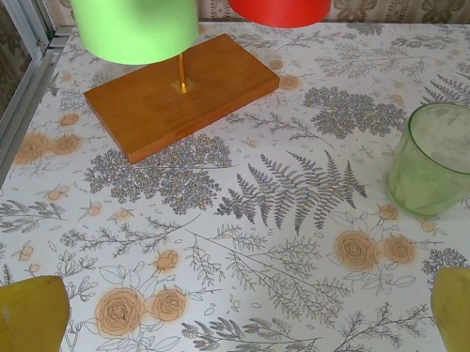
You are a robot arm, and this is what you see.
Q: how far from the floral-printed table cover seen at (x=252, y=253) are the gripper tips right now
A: ~25.2 centimeters.
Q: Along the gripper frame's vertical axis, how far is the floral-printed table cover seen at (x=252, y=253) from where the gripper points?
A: Down by 15.7 centimeters.
